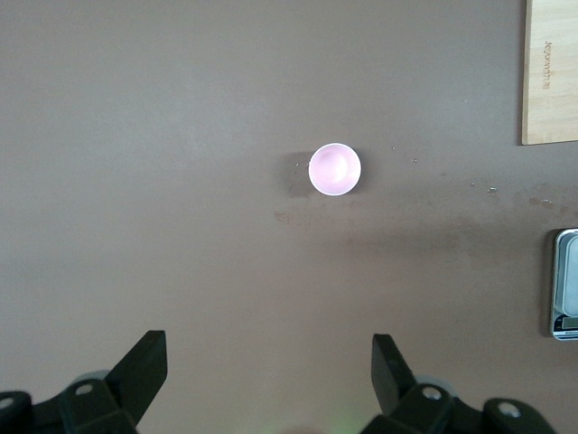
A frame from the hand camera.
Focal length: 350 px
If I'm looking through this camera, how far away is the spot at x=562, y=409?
0.667 m
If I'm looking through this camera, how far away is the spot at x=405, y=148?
0.588 m
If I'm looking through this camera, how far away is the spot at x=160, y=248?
0.634 m
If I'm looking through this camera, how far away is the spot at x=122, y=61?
0.574 m
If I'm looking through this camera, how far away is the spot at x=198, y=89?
0.579 m
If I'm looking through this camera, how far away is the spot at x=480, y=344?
0.648 m
